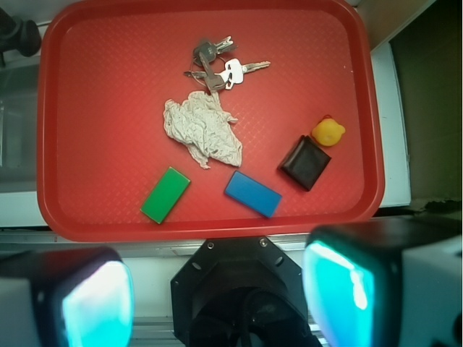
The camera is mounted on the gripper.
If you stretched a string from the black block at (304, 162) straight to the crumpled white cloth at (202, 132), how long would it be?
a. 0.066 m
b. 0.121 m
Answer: b. 0.121 m
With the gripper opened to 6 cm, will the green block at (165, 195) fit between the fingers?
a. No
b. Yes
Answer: b. Yes
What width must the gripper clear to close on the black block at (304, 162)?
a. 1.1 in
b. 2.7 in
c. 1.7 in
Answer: c. 1.7 in
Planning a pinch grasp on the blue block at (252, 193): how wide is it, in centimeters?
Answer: 3.1 cm
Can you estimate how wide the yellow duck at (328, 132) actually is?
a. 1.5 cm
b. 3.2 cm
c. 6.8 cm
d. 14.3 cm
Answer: b. 3.2 cm
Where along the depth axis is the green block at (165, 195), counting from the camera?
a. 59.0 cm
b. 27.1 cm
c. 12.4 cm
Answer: b. 27.1 cm
